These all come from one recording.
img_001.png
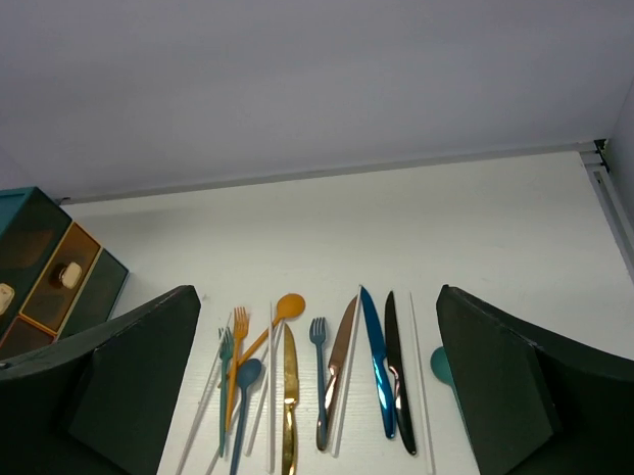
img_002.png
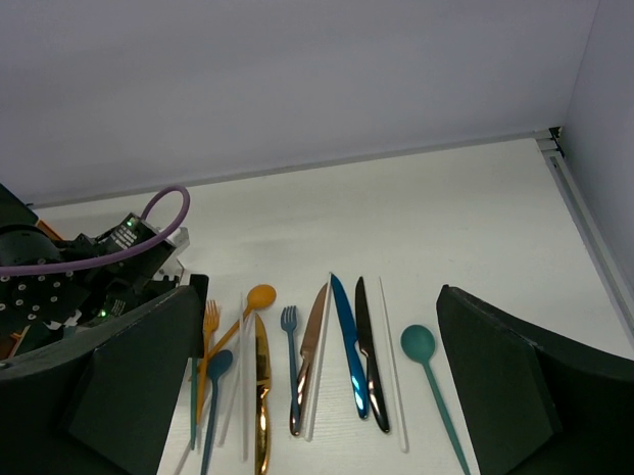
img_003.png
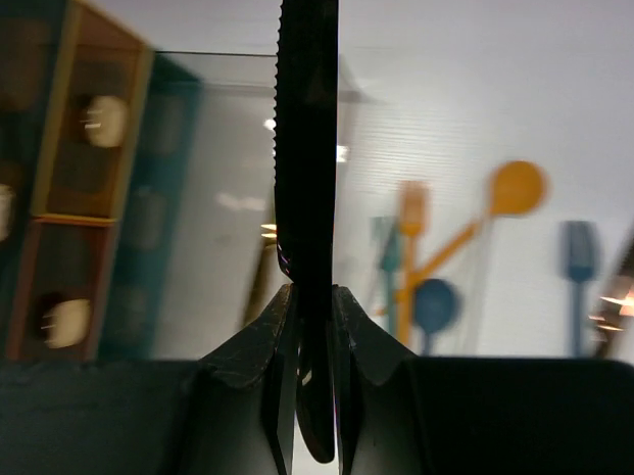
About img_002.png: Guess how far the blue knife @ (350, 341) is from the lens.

about 0.534 metres

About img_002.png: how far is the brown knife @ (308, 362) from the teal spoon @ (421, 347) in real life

about 0.146 metres

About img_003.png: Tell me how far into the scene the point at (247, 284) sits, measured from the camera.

about 0.402 metres

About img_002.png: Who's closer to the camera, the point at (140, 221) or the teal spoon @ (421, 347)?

the point at (140, 221)

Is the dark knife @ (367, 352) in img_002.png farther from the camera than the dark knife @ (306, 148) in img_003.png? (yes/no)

yes

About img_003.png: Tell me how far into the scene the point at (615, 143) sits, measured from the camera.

about 0.299 metres

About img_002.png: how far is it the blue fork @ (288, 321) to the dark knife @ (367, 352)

about 0.118 metres

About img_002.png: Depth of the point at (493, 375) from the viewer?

about 0.100 metres

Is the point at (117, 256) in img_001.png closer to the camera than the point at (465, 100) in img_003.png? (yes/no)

no

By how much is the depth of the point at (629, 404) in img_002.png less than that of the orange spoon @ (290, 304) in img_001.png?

0.555 metres

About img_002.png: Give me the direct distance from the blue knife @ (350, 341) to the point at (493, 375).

about 0.445 metres

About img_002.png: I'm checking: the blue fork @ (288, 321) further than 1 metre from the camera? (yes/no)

no

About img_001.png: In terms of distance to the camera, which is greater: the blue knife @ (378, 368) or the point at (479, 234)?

the point at (479, 234)

